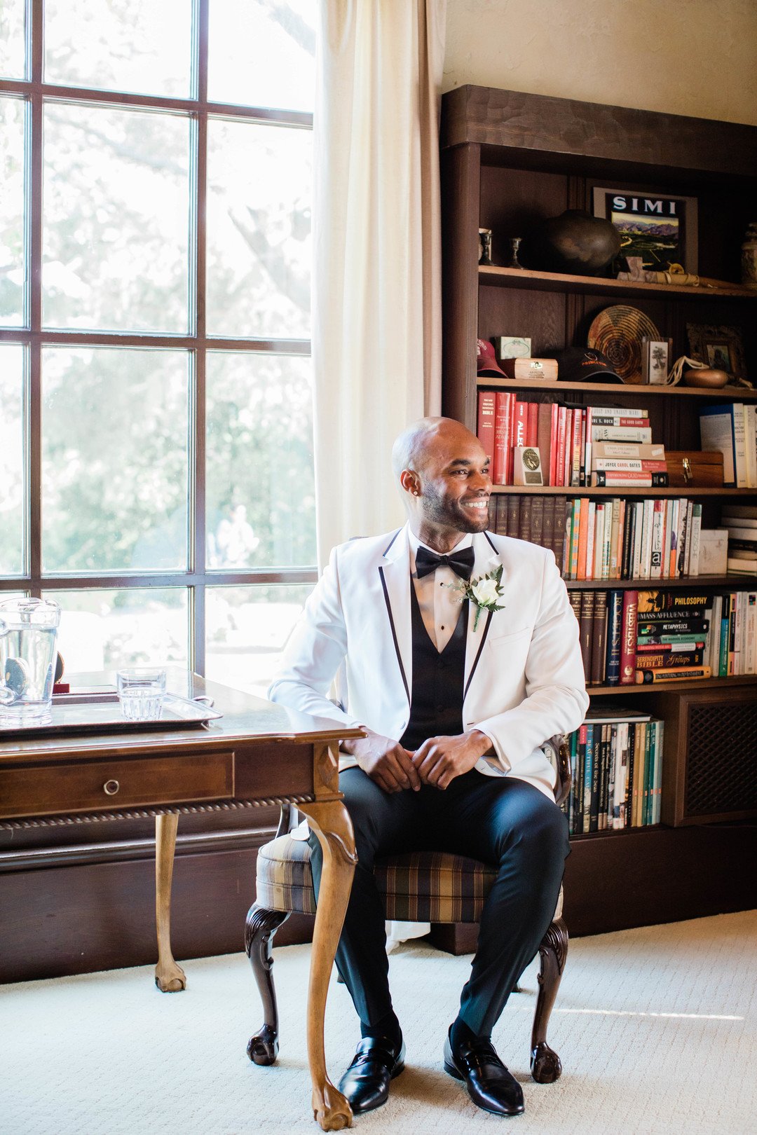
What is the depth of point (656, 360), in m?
3.56
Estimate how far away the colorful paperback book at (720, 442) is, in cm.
365.0
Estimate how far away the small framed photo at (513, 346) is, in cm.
336.1
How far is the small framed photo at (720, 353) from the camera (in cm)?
374.0
